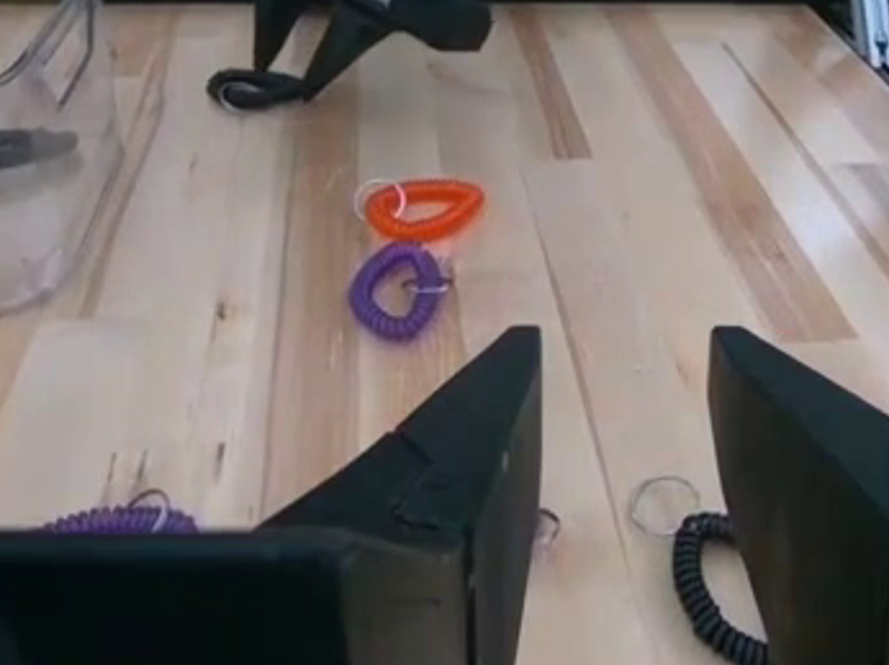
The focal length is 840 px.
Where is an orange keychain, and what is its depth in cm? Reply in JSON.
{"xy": [404, 193], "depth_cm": 43.3}
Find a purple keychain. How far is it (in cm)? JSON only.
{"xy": [399, 255], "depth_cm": 39.6}
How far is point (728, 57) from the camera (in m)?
0.605
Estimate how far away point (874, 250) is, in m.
0.437
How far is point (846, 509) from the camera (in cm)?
6.8
